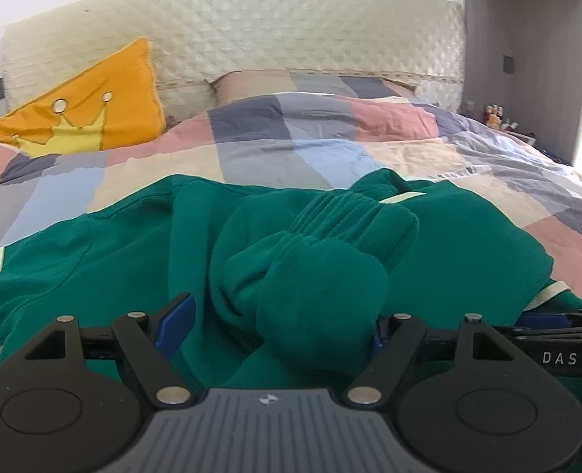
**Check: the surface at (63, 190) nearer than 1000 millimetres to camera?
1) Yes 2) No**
1

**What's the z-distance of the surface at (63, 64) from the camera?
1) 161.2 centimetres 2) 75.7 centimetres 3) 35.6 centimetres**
2

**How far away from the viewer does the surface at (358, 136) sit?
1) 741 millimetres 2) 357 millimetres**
1

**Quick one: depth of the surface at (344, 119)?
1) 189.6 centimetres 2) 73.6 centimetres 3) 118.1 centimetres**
2

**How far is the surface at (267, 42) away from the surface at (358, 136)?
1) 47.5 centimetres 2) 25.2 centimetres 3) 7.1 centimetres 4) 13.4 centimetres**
1

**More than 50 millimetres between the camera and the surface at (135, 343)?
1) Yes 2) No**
1

